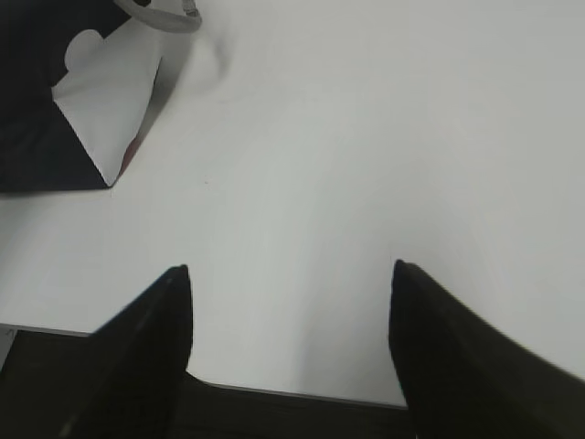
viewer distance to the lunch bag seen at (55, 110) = 14 inches.
